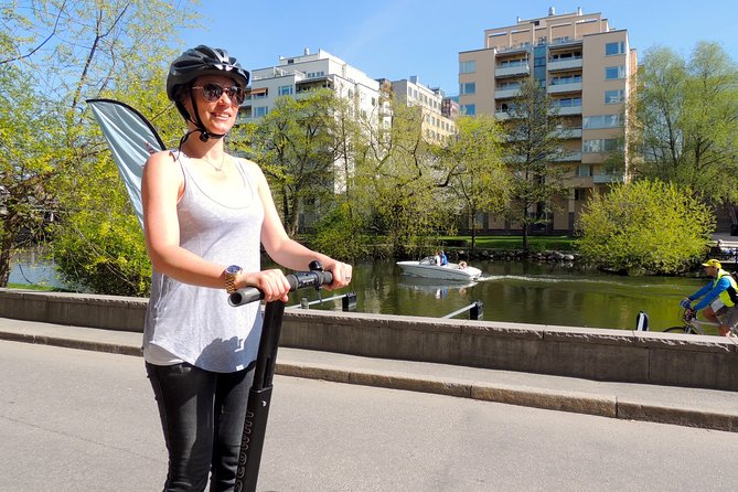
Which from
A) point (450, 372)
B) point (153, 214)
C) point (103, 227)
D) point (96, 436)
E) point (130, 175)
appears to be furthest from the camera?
point (103, 227)

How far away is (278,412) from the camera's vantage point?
5270 millimetres

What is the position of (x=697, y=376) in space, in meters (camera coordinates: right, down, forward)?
(3.41, 1.36, 5.83)

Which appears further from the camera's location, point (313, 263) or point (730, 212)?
point (730, 212)

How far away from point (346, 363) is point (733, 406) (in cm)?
400

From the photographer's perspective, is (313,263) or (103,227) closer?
(313,263)

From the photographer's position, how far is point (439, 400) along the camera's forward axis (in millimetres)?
5723

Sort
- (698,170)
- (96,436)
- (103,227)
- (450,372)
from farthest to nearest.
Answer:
1. (698,170)
2. (103,227)
3. (450,372)
4. (96,436)

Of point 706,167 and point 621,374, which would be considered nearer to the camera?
point 621,374

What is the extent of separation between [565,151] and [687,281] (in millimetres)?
27351

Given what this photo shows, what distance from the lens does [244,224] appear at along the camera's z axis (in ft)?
6.85

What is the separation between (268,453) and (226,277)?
9.56 ft

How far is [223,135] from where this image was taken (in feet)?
7.05

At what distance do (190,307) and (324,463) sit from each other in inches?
97.3

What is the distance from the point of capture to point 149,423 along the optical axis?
4.86 m

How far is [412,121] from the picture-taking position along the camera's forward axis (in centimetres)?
3894

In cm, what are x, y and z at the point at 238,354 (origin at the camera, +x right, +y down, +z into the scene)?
(-48, 40, 206)

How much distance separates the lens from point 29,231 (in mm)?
12117

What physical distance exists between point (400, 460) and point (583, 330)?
10.3 feet

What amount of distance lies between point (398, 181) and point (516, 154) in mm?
19353

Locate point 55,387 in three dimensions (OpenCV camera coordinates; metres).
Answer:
(-3.34, 1.51, 5.98)

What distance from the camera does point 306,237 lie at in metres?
42.4

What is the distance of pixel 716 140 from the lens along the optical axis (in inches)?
1660
